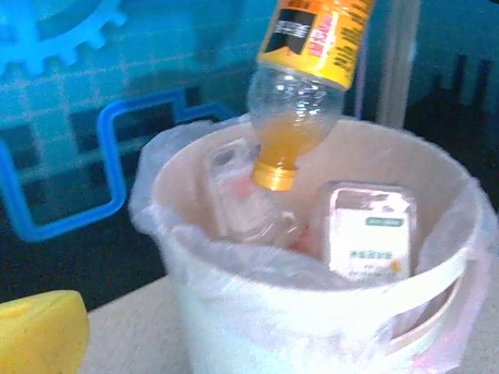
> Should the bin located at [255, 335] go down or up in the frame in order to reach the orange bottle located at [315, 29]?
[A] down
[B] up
[B] up
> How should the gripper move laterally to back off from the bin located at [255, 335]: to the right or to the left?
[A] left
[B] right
[B] right
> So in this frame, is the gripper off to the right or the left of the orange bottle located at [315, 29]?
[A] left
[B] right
[A] left
